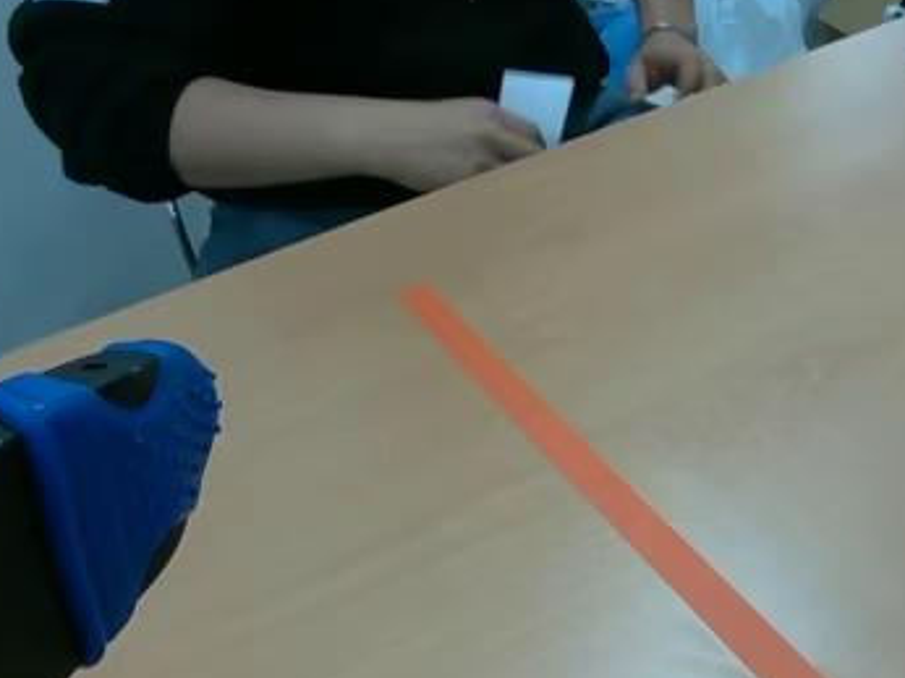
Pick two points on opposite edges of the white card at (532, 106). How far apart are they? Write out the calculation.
Physical span ≈ 5.7 cm
Edges: (502, 100), (568, 113)
Apparent span = √((568 − 502)² + (113 − 100)²) = 67 px
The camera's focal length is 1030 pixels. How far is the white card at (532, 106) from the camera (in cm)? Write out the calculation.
Depth = focal length × physical span / apparent span = 1030 × 5.7 / 67 = 87.6 cm
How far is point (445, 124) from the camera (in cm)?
77.7
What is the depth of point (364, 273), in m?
0.626
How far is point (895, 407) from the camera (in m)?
0.488
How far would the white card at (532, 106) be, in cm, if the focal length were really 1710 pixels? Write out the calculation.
Depth = focal length × physical span / apparent span = 1710 × 5.7 / 67 = 145.5 cm
